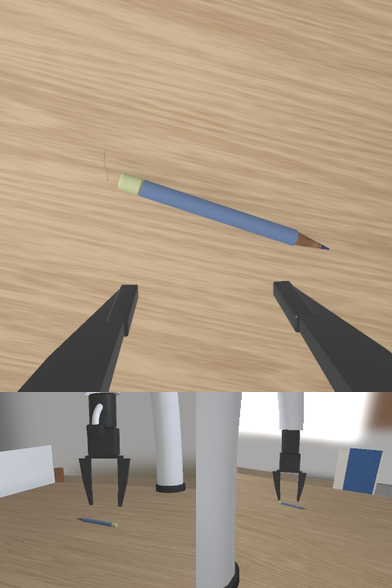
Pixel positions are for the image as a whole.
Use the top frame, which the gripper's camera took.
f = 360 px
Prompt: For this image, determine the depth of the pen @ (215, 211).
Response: 7.3 inches

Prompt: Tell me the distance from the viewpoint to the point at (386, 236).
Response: 8.0 inches

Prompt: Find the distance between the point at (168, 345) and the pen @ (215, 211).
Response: 3.2 inches

